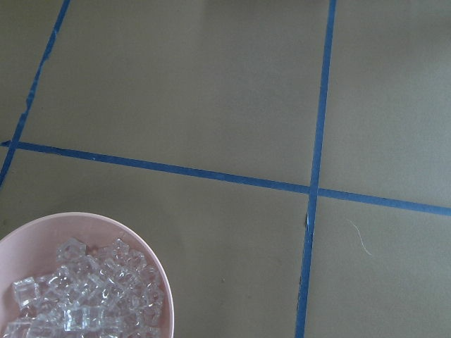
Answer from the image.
The real width of the ice at (x=25, y=288) is roughly 0.025 m.
